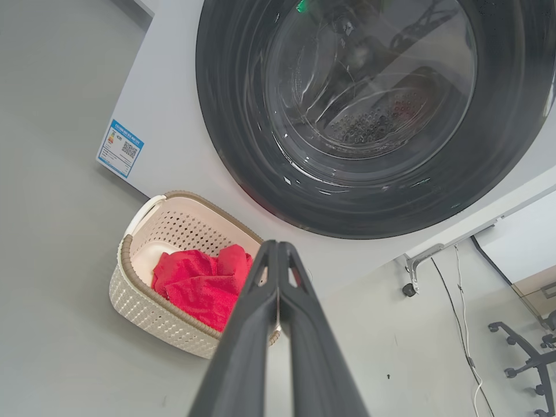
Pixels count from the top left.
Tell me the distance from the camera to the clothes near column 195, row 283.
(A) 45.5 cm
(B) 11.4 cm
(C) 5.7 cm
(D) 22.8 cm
A
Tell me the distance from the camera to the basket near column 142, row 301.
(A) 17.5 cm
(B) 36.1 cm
B
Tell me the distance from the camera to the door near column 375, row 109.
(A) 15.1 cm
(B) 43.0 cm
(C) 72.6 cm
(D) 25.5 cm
B
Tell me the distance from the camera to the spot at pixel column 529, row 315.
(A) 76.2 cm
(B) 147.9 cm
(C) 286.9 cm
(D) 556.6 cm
C
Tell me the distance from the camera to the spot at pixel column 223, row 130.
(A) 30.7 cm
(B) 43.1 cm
B
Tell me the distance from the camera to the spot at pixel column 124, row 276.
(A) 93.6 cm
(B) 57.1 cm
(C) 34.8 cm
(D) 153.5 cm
C
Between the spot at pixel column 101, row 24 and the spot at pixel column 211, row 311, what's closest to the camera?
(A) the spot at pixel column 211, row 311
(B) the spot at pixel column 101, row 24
A
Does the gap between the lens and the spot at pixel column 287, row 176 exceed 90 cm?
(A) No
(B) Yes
A
